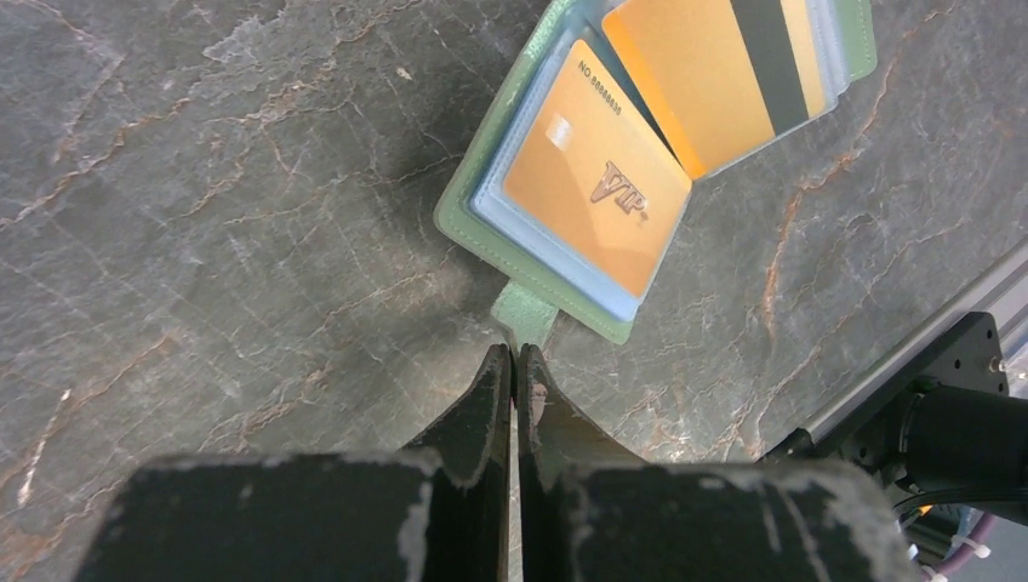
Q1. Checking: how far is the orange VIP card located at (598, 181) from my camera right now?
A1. I'd estimate 17.2 centimetres.

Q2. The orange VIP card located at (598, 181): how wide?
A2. 5.0 centimetres

